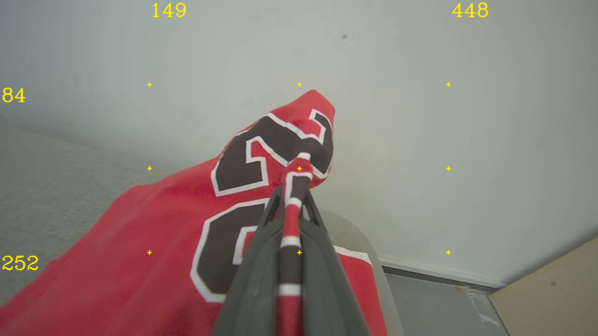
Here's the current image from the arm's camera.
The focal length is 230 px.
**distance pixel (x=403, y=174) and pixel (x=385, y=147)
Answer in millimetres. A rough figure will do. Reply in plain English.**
Between pixel (x=403, y=174) and pixel (x=385, y=147), the distance is 76 millimeters.

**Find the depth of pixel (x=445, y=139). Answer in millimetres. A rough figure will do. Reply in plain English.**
The estimated depth of pixel (x=445, y=139) from the camera is 408 millimeters.

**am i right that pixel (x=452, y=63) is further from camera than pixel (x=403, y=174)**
no

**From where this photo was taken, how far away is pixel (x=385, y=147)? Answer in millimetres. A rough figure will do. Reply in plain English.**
In camera coordinates, pixel (x=385, y=147) has a depth of 421 millimeters.

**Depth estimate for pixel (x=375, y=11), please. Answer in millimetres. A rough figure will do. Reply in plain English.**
From the viewpoint of this photo, pixel (x=375, y=11) is 300 millimeters away.

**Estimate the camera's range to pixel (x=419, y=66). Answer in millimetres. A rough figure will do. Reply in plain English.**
Measured from the camera, pixel (x=419, y=66) is 338 millimeters away.

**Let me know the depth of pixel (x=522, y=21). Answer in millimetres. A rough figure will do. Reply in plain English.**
The camera is separated from pixel (x=522, y=21) by 294 millimeters.

